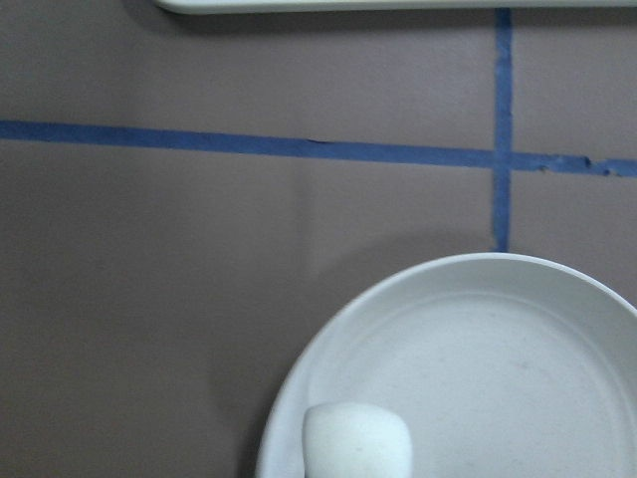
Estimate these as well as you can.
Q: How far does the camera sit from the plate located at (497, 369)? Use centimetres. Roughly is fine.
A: About 23 centimetres
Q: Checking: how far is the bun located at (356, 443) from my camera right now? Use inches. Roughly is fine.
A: About 6 inches
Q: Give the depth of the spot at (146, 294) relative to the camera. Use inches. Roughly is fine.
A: About 9 inches
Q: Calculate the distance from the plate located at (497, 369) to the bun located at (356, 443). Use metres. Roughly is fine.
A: About 0.12 metres
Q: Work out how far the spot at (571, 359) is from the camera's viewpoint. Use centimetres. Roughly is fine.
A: About 23 centimetres
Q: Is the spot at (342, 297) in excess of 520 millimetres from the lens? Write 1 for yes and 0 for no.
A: 0
